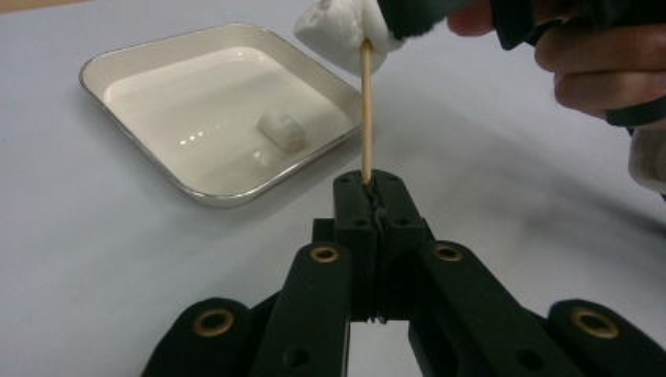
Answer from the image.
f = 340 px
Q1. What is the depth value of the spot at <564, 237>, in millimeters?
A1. Around 237 mm.

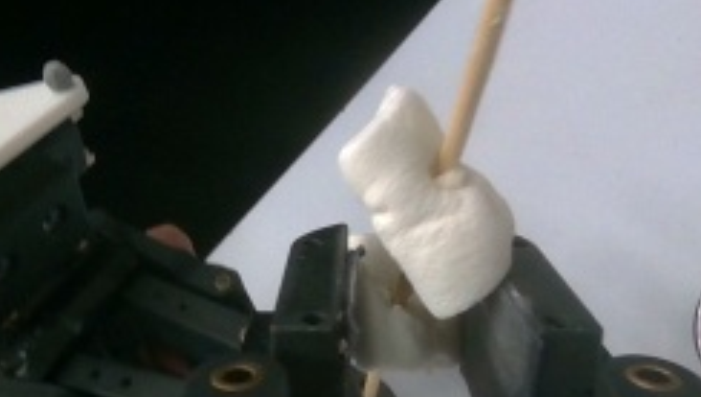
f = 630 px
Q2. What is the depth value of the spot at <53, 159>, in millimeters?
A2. Around 164 mm.

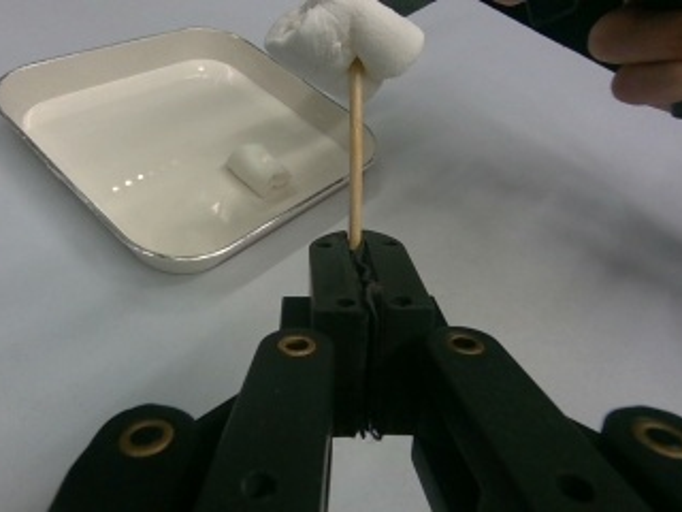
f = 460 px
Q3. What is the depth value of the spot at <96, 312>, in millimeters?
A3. Around 170 mm.

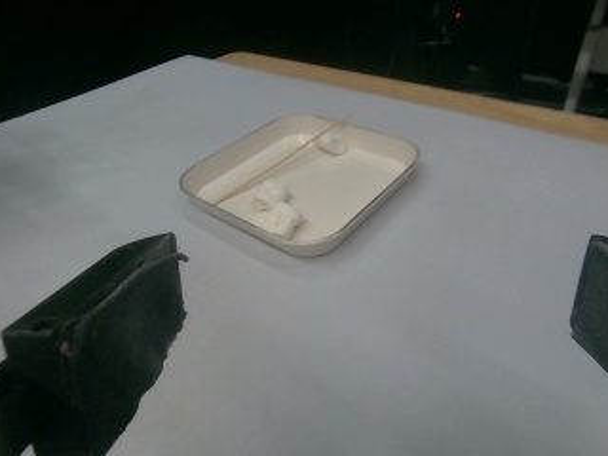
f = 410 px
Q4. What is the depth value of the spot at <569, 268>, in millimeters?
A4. Around 233 mm.

